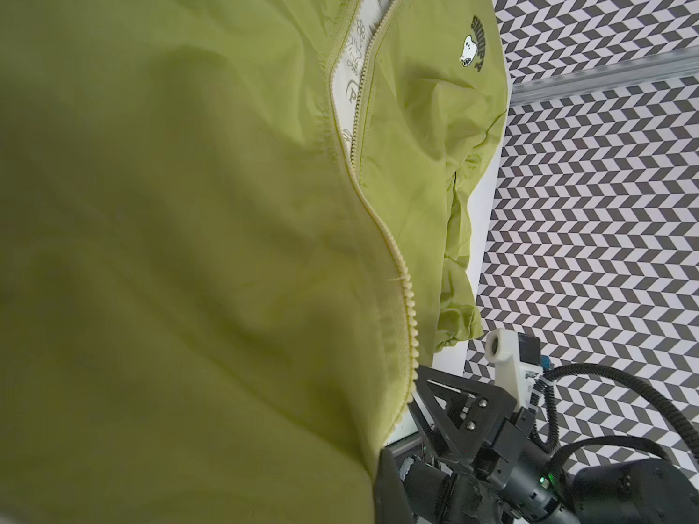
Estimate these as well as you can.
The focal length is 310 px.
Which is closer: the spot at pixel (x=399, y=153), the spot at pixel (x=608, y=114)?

The spot at pixel (x=399, y=153), by the look of it.

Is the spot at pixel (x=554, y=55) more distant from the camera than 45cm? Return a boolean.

True

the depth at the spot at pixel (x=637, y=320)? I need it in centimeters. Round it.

Close to 59cm.

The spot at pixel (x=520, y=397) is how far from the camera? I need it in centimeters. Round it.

The depth is 26cm.

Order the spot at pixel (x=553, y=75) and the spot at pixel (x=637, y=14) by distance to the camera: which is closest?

The spot at pixel (x=637, y=14) is the nearer one.

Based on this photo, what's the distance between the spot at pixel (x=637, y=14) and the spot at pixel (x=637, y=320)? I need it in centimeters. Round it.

That's roughly 52cm.

